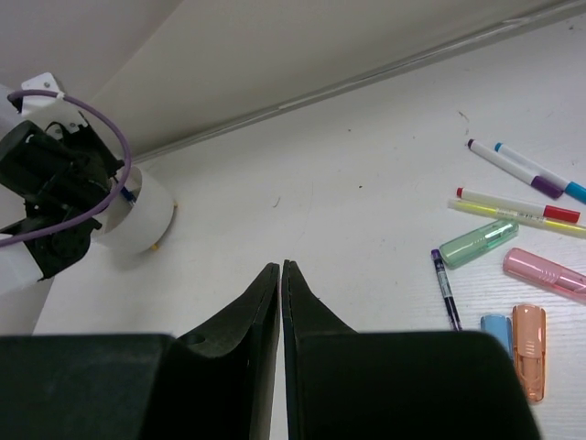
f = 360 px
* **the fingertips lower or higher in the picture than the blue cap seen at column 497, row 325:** higher
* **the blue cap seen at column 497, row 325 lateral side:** right
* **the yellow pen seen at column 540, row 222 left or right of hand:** right
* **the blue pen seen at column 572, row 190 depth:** 0.38m
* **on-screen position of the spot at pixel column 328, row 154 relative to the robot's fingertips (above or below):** above
